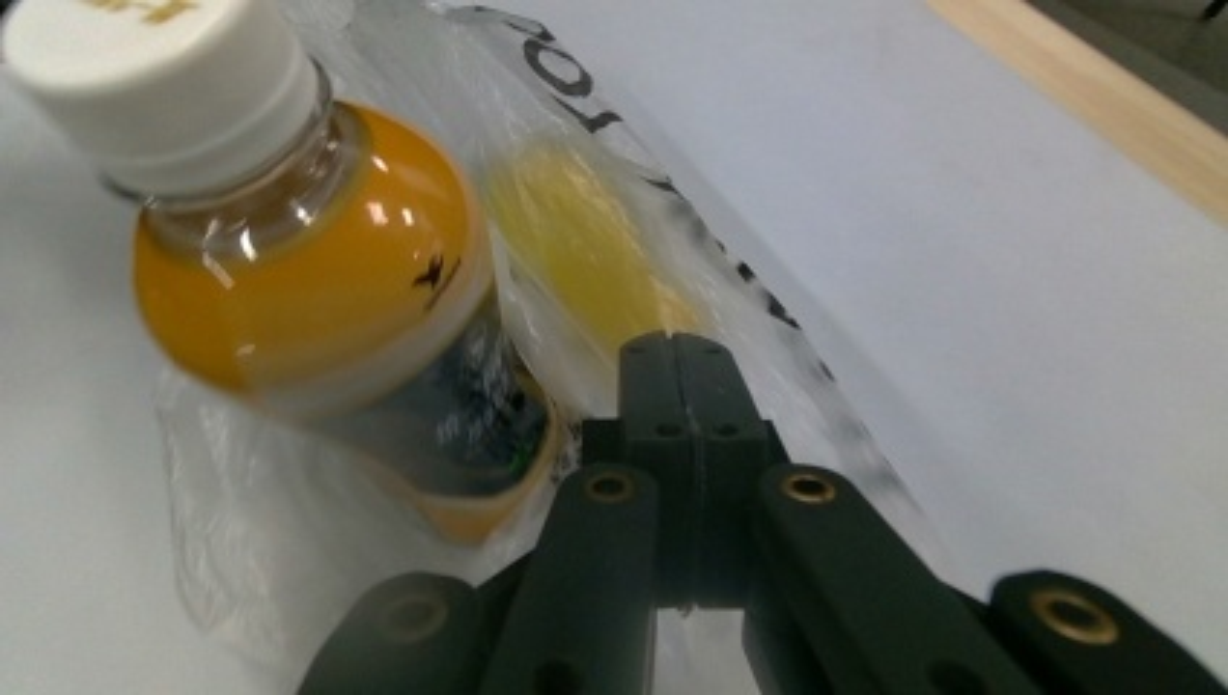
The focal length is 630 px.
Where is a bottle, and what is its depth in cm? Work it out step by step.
Position in the image: (314, 253)
Edges: (175, 361), (386, 119)
Apparent span = √((386 − 175)² + (361 − 119)²) = 321 px
Real span ≈ 4.8 cm
Distance = focal length × real span ÷ apparent span = 630 × 4.8 ÷ 321 = 9.4 cm
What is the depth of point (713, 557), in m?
0.078
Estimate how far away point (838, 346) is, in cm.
22.6
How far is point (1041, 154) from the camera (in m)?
0.263
